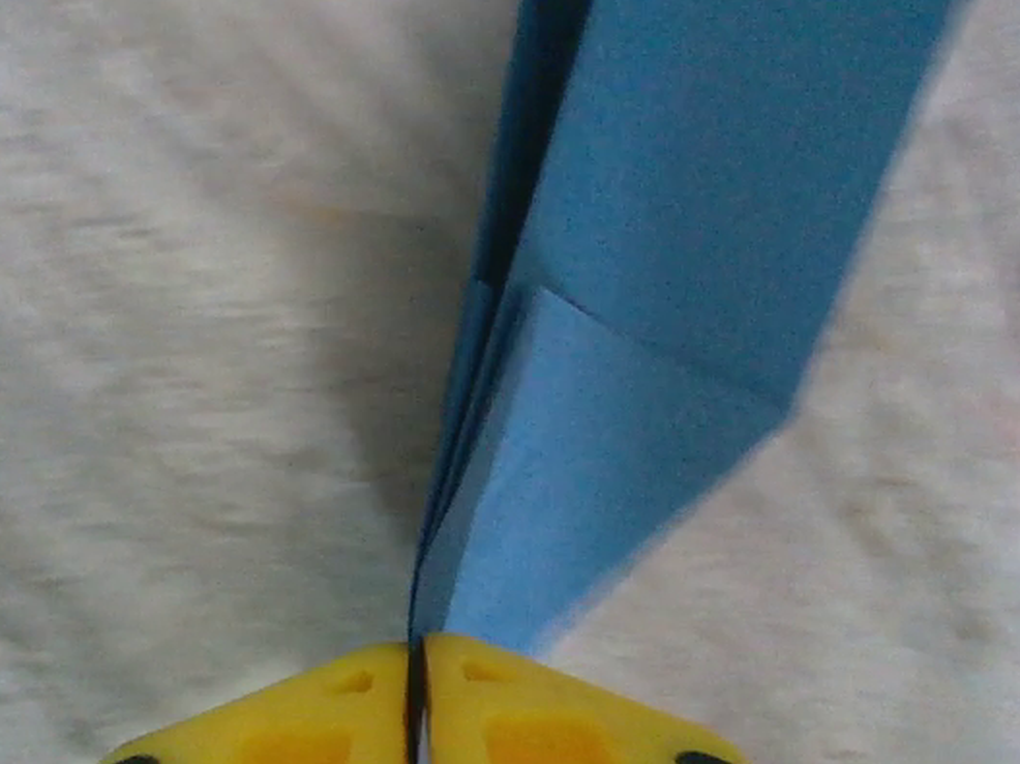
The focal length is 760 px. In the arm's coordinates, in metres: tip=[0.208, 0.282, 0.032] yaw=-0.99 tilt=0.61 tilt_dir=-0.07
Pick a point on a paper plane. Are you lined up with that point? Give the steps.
Paper plane: at (699, 215)
Going straight down, the gripper lands at: (365, 633)
Gap right in the image ≈ 0.066 m
Gap up in the image ≈ 0.068 m
Image right, in the arm's axes = (cos(yaw), sin(yaw)) = (cos(-0.99), sin(-0.99)) = (0.549, -0.836)
Image up, in the arm's axes = (-sin(yaw), cos(yaw)) = (0.836, 0.549)
Move = gap right × image right + gap up × image up = 0.066 × (0.549, -0.836) + 0.068 × (0.836, 0.549) = (0.093, -0.018) m
Goal = tip + move = (0.208, 0.282) + (0.093, -0.018) = (0.301, 0.264) m
Length of the move = √(0.093² + (-0.018)²) = 0.095 m
Lined up (within 0.02 m)? 0.095 ≥ 0.02, so no
